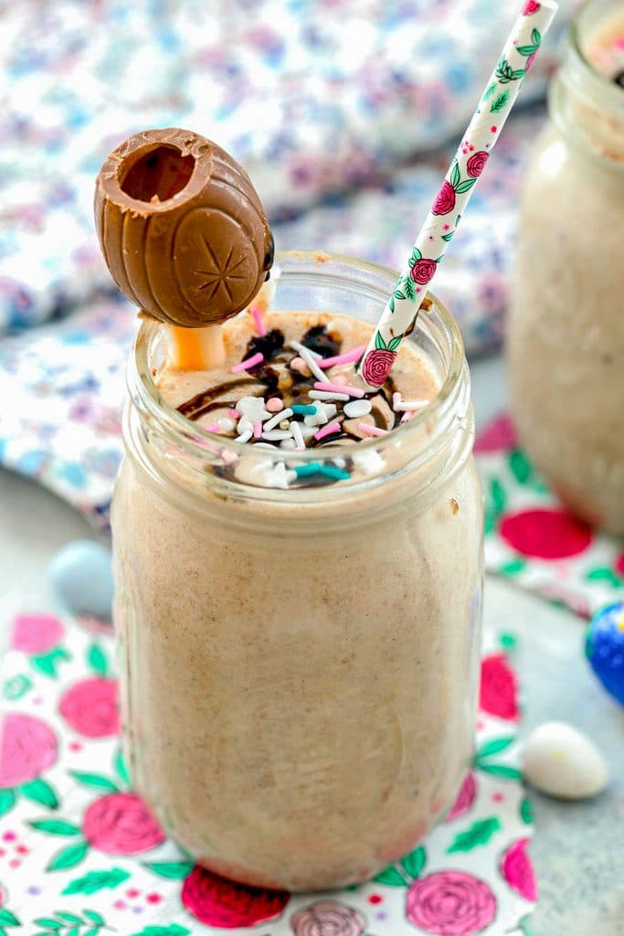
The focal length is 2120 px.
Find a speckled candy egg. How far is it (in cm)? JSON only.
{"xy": [563, 762], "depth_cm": 50.5}
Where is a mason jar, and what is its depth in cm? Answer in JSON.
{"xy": [300, 619], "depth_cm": 42.6}
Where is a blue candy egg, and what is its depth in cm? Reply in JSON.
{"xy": [83, 579], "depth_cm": 55.0}
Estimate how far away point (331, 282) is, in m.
0.464
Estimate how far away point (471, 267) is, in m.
0.649
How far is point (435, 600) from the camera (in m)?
0.440
